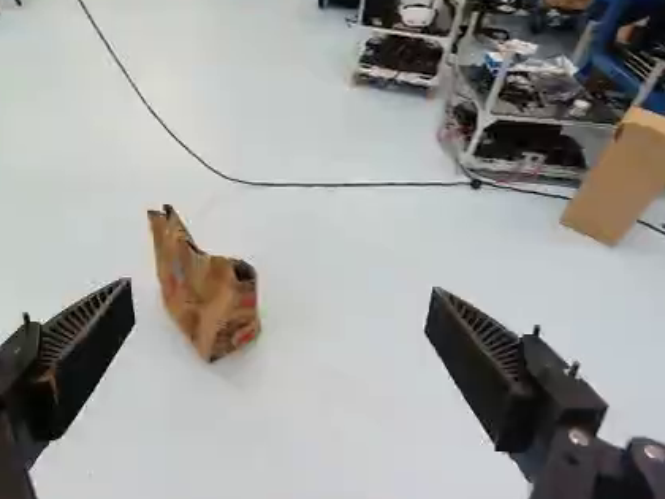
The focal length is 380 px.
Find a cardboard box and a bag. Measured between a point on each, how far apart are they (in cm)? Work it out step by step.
Cardboard box: pixel (649, 148), depth ~ 124.6 cm
Bag: pixel (209, 290), depth ~ 100.3 cm
Offset across the image ~ 148.1 cm
Depth offset = 124.6 - 100.3 = 24.3 cm
Straight-line distance = sqrt(offset across the image**2 + depth offset**2) = sqrt(148.1**2 + 24.3**2) = 150.1 cm
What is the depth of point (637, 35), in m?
1.773
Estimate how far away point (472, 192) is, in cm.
170.7
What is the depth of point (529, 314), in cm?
121.8
